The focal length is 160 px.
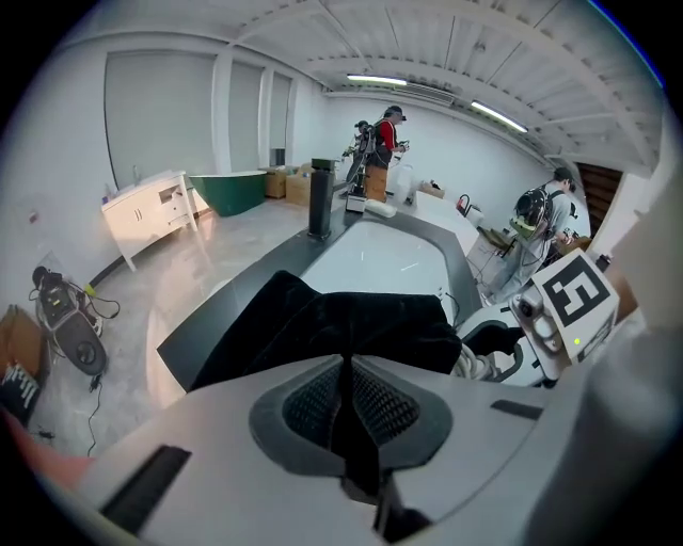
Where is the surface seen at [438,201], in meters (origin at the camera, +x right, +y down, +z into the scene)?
(1.486, -1.182, 2.208)

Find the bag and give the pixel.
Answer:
[351, 324]

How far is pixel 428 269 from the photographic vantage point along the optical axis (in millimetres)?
390

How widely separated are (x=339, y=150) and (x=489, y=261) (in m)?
4.338

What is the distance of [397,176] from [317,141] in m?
2.303

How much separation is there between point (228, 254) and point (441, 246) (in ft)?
5.960

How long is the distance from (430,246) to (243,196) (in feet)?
8.348

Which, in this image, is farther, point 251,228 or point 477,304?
point 251,228

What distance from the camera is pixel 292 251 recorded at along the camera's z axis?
0.341m

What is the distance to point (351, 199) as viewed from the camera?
529 mm

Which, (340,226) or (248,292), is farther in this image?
(340,226)

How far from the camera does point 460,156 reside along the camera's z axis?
2823mm

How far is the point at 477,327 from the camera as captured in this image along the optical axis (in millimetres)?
156

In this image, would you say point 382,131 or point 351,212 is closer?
point 351,212

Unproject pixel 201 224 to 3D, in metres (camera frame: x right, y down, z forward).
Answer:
(-2.041, -0.732, 1.805)

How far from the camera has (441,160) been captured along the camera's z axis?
307.2 cm

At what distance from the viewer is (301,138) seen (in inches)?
119.73

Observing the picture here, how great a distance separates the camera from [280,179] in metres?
2.399
